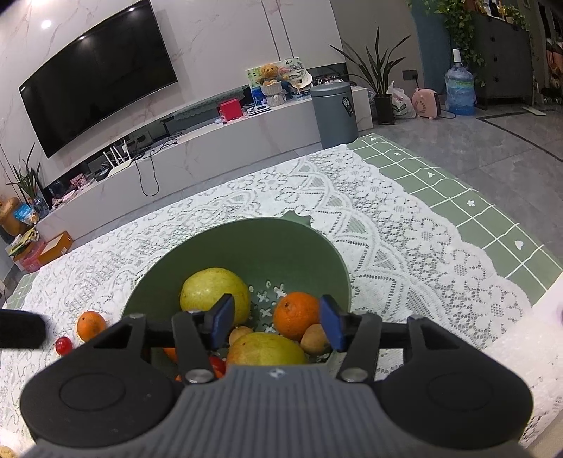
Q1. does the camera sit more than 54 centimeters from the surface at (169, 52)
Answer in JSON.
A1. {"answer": true}

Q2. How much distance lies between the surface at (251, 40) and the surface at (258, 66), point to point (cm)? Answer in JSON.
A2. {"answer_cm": 21}

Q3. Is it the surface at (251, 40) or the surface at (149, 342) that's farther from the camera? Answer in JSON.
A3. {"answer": "surface at (251, 40)"}

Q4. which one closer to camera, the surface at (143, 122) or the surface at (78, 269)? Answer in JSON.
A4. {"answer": "surface at (78, 269)"}

